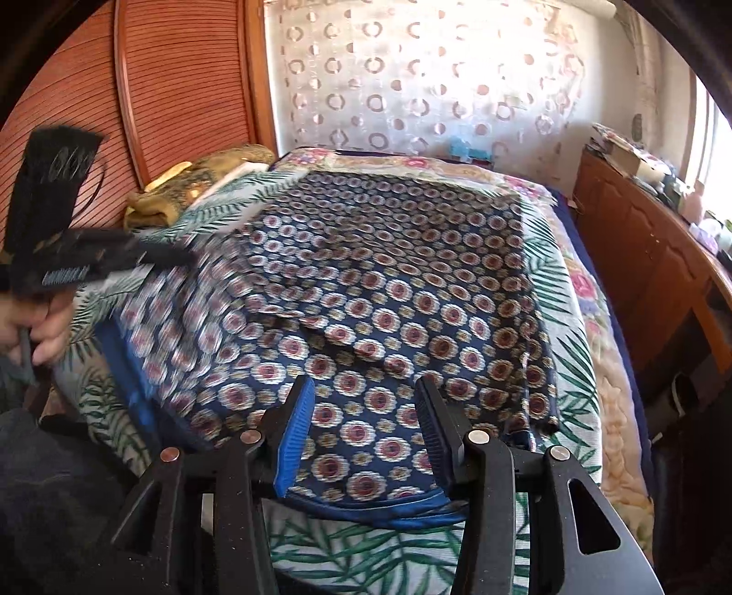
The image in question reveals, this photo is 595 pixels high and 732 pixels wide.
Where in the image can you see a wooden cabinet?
(650, 256)

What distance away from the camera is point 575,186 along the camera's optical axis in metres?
1.548

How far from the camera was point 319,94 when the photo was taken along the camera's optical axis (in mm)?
1763

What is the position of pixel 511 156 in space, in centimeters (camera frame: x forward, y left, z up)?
(167.8, -107.4, 114.4)

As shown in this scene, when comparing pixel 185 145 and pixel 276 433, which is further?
pixel 185 145

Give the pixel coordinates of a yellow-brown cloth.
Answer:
[192,192]

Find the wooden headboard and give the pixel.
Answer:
[137, 92]

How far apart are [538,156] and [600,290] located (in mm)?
1534

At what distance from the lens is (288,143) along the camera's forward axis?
7.082 ft

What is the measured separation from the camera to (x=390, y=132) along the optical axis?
6.147 ft

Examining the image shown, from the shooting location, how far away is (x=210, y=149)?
0.993 meters

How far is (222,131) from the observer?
1014 millimetres

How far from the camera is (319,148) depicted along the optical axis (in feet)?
5.048

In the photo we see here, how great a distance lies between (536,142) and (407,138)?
98.1cm

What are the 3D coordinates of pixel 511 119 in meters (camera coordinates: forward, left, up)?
(1.483, -1.031, 1.359)

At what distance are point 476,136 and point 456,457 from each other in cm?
223.1

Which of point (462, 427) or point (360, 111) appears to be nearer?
point (462, 427)

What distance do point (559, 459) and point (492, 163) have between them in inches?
84.30

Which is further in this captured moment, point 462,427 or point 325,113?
point 325,113

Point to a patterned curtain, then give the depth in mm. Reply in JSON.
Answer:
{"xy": [435, 83], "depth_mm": 1486}

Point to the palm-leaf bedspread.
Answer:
(366, 549)

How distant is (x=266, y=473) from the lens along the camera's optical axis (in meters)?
0.066
